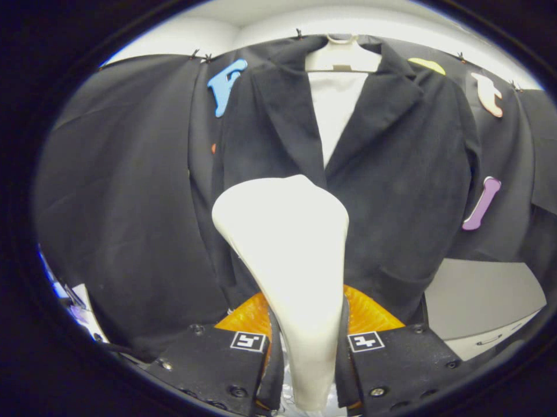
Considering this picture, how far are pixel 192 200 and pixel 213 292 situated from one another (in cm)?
62.3

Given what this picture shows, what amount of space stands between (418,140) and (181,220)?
968mm

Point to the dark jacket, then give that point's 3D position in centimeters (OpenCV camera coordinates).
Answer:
(401,168), at (13.6, -5.4, 17.3)

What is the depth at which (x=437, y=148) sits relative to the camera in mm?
146

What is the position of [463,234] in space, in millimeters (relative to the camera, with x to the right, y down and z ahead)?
(792, 131, 498)

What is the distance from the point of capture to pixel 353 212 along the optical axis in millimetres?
203

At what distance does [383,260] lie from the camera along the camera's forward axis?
195mm

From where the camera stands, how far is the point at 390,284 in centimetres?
19.6

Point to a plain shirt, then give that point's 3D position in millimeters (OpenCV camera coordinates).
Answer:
(337, 110), at (68, -145, 199)

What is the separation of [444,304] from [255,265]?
0.36m

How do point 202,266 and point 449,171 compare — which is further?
point 202,266

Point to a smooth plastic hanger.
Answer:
(343, 58)

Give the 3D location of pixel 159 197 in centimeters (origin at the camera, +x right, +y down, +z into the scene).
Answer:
(-58.0, -6.3, 76.2)

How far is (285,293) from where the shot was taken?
0.324 ft

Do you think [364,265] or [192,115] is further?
[192,115]

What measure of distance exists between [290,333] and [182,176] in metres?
0.96

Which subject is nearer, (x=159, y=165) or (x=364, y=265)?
(x=364, y=265)

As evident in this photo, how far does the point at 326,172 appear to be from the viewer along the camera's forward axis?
0.682 feet

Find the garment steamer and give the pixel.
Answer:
(285, 243)

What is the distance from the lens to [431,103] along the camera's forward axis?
131mm

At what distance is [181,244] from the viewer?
848 mm
